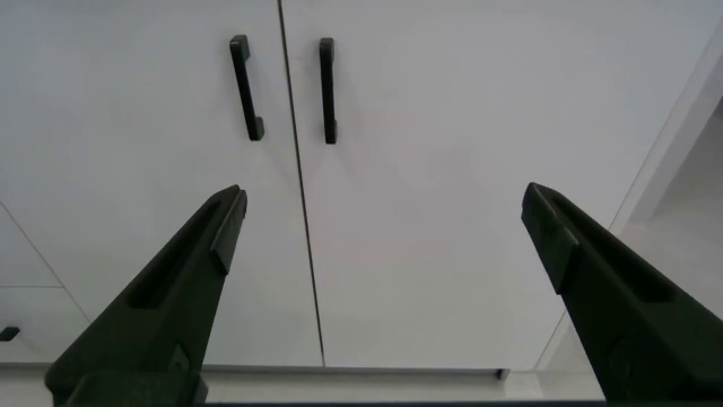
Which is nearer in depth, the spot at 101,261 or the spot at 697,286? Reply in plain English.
Measured from the camera, the closer of the spot at 101,261 and the spot at 697,286 is the spot at 101,261.

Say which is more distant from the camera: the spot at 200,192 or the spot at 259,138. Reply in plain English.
Measured from the camera, the farther of the spot at 200,192 and the spot at 259,138 is the spot at 200,192.

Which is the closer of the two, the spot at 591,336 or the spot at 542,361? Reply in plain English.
Comparing the spot at 591,336 with the spot at 542,361, the nearer to the camera is the spot at 591,336.

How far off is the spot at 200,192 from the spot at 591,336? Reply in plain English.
Taking depth into account, the spot at 591,336 and the spot at 200,192 are 0.438 m apart.

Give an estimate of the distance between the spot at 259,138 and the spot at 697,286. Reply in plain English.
Between the spot at 259,138 and the spot at 697,286, the distance is 1.162 m.

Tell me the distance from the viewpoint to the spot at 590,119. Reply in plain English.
Seen from the camera, the spot at 590,119 lies at a depth of 0.385 m.

